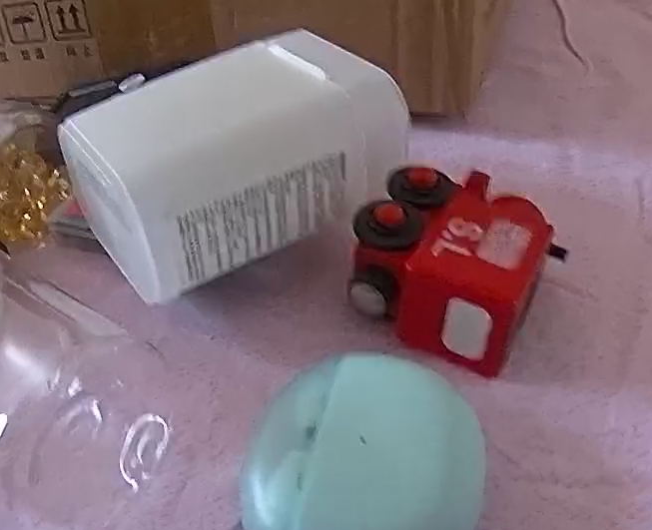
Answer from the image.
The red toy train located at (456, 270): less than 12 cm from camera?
no
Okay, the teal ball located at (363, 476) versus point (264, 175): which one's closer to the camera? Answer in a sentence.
Measured from the camera, the closer of the teal ball located at (363, 476) and point (264, 175) is the teal ball located at (363, 476).
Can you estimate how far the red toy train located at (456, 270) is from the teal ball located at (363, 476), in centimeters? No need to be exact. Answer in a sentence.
The estimated distance from the red toy train located at (456, 270) to the teal ball located at (363, 476) is 6 cm.
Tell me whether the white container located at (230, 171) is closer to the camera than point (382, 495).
no
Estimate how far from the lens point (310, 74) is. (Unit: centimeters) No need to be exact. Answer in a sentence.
Relative to the camera, point (310, 74) sits at a depth of 21 cm.
